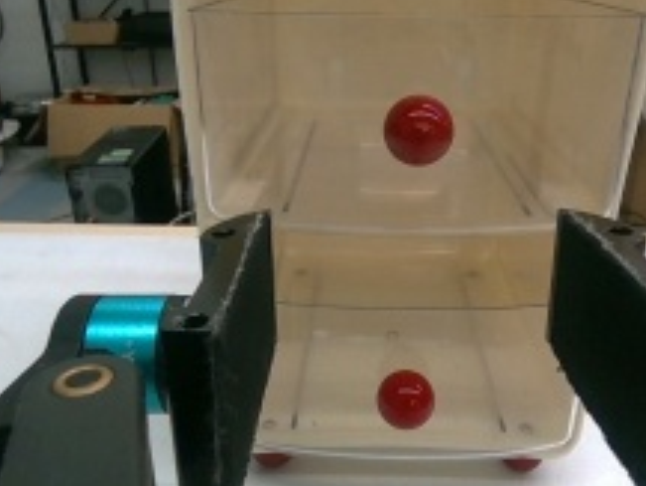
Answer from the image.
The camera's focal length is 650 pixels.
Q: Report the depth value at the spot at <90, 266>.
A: 40.9 cm.
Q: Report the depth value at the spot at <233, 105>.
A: 18.5 cm.
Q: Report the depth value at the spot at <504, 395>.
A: 24.4 cm.
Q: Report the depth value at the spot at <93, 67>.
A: 296.0 cm.
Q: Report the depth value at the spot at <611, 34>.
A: 16.9 cm.
